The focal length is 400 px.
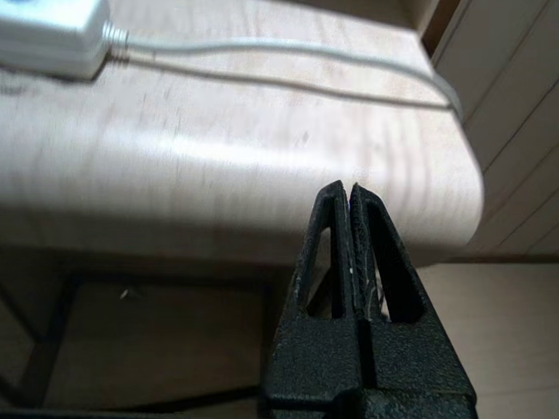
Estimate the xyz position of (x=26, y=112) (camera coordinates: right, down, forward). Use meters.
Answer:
(-0.127, -0.049, 0.207)

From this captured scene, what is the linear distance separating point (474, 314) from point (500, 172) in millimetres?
461

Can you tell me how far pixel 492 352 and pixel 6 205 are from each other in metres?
1.108

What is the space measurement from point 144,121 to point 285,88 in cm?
9.1

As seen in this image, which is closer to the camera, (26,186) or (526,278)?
(26,186)

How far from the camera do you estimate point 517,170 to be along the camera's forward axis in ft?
2.559

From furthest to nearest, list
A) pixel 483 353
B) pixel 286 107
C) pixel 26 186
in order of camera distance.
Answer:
pixel 483 353 > pixel 286 107 > pixel 26 186

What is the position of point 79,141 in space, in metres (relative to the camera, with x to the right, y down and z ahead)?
(-0.100, -0.034, 0.206)

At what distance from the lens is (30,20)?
0.655ft

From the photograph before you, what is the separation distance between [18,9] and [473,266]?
122.3cm

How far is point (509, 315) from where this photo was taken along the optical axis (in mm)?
1054

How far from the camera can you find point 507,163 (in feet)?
2.500

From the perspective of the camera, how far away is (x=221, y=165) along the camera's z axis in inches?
8.41

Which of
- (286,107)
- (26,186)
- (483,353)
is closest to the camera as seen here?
(26,186)

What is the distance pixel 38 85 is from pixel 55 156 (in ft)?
0.146

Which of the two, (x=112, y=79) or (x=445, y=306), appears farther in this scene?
(x=445, y=306)

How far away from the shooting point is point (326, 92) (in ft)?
0.856

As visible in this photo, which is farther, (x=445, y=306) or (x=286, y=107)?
(x=445, y=306)

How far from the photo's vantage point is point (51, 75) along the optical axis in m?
0.221

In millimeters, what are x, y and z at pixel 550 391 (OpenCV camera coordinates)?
(689, 465, 926)

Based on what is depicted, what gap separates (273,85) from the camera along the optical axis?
25.6 cm

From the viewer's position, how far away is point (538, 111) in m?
0.656
